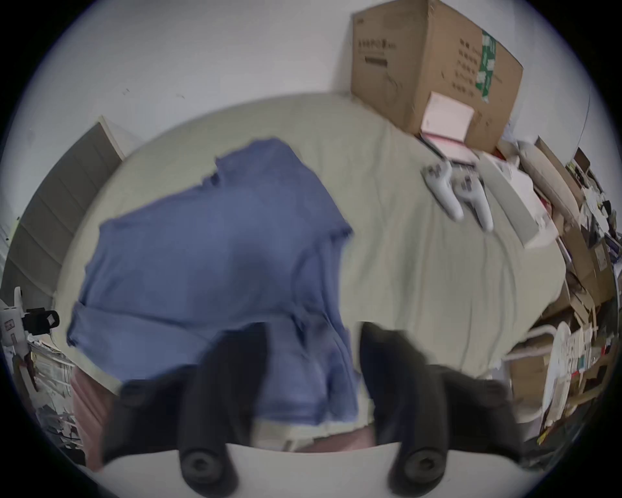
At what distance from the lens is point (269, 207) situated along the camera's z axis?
11.18 inches

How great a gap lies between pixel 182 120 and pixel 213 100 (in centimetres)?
22.3

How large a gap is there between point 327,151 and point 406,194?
0.20 meters

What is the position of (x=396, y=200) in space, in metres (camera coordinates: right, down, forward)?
(0.148, -0.085, 0.291)

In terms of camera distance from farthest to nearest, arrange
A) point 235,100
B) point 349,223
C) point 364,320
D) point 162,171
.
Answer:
point 235,100
point 162,171
point 349,223
point 364,320

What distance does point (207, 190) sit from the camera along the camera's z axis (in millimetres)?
321

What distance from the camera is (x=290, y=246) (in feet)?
0.80

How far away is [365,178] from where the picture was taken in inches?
12.62

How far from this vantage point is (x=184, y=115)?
0.69 m

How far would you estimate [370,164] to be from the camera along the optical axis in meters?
0.34

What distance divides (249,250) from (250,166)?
0.20m

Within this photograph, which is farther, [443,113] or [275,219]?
[443,113]

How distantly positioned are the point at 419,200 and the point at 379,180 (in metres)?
0.08

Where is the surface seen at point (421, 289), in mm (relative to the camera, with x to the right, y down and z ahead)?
(144, 52, 209)

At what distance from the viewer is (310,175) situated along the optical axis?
0.32m

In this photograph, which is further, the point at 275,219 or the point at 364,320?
the point at 275,219

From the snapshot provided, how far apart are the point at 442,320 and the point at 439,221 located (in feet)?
0.55

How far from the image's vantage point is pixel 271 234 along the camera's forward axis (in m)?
0.26

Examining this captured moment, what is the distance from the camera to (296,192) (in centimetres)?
29.6

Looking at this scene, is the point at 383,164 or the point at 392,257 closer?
the point at 392,257

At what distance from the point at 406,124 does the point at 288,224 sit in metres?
0.53

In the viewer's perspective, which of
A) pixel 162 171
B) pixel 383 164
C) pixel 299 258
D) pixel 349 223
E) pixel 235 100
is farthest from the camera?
pixel 235 100

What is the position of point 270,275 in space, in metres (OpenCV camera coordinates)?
(-0.051, 0.032, 0.224)
